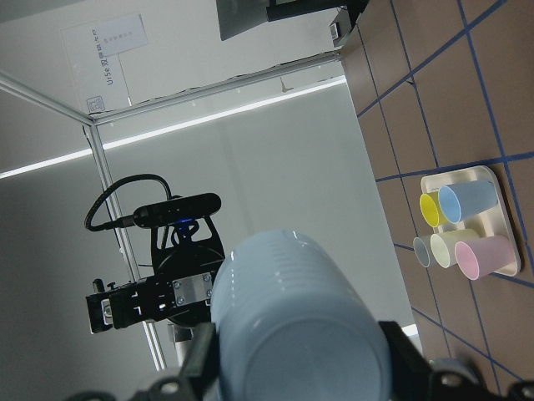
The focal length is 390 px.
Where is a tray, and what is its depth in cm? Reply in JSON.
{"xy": [492, 221], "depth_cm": 76.7}
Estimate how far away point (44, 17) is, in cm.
247.2
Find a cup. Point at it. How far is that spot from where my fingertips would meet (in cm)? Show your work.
Where the fingertips would meet: at (297, 340), depth ≈ 16.0 cm
Cup: at (481, 256), depth ≈ 70.9 cm
Forward = object depth - fingertip depth = 70.9 - 16.0 = 54.9 cm
Right of the fingertips ≈ 37.6 cm
Down from the fingertips ≈ 4.5 cm
Total distance = √(forward² + right² + down²) = √(54.9² + 37.6² + 4.5²) = 66.7 cm
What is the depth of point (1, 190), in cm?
240.3
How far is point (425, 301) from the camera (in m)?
1.249
